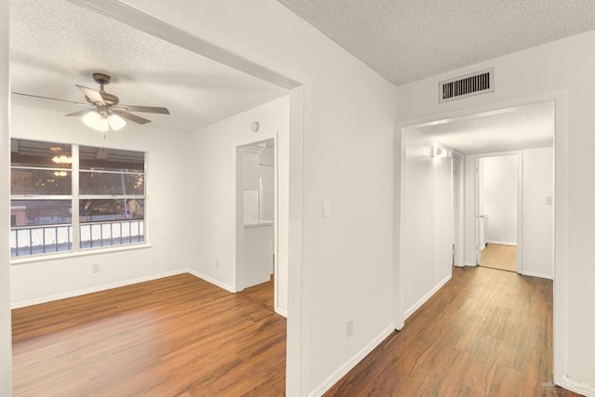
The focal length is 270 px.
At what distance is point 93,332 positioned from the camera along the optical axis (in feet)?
9.37

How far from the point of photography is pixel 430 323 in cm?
304

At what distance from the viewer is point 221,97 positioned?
321 cm

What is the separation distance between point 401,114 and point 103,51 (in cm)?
278

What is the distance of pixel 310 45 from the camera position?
186 centimetres

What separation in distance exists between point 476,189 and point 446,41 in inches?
175

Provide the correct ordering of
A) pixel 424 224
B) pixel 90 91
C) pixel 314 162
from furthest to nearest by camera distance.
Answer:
pixel 424 224
pixel 90 91
pixel 314 162

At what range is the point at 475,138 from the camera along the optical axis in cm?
414

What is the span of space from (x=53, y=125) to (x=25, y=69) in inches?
60.8

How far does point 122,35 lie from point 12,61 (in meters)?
1.23

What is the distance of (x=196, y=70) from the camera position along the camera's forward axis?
251cm

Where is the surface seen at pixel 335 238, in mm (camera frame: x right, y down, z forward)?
(294, 312, 2098)

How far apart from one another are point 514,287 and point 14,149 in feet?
24.8

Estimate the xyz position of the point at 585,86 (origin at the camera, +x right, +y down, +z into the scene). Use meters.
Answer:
(2.05, -0.80, 1.91)

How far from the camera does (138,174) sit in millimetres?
4672

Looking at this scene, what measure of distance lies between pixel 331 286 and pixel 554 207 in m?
1.80

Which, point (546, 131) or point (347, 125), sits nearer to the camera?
point (347, 125)

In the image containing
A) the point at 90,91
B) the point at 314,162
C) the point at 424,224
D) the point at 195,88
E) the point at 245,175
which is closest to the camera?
the point at 314,162

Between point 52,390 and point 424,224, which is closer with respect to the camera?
point 52,390

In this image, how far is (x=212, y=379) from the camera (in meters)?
2.12

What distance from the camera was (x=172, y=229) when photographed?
4926 millimetres

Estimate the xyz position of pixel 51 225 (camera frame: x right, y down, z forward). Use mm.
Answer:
(-3513, 385, 3834)
